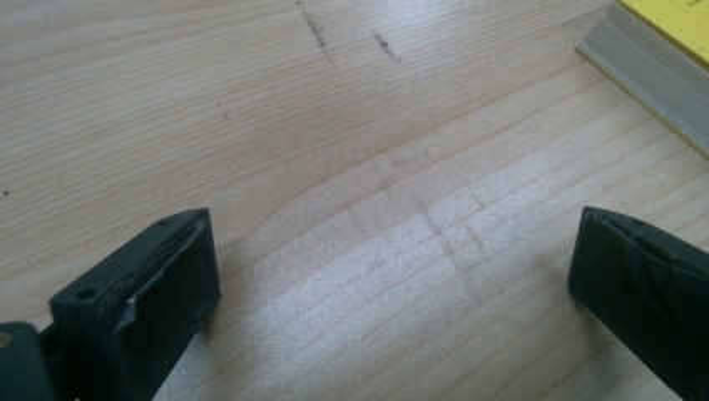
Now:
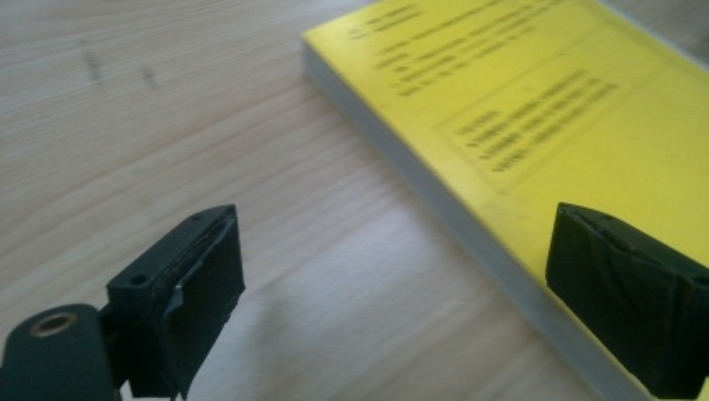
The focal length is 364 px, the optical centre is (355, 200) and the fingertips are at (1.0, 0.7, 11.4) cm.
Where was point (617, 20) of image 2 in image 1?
out of view
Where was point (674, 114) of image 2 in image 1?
out of view
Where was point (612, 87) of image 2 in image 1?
out of view
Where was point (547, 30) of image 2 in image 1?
out of view
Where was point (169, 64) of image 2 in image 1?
[406, 31]
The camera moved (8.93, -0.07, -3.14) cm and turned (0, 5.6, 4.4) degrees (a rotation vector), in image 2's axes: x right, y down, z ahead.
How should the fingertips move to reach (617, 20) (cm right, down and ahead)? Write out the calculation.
Match in image 1: out of view, so can't triangulate
Estimated depth ~ 17.2 cm
Right of the camera ~ 12.6 cm
Down from the camera ~ -8.6 cm
From the fingertips = (right, down, depth) - fingertips = (12.6, -8.6, 17.2) - (1.0, 0.7, 11.4) = (11.6, -9.3, 5.8) cm
Is that point where the fingertips would close? no
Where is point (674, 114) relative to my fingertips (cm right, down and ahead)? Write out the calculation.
Match in image 1: out of view, so can't triangulate
Estimated depth ~ 14.7 cm
Right of the camera = (x - centre x) * depth / focal length = (674 - 355) * 14.7 / 364 = 12.9 cm
Down from the camera = (y - centre y) * depth / focal length = (114 - 200) * 14.7 / 364 = -3.5 cm
From the fingertips = (right, down, depth) - fingertips = (12.9, -3.5, 14.7) - (1.0, 0.7, 11.4) = (11.9, -4.2, 3.3) cm
Is that point where the fingertips would close? no
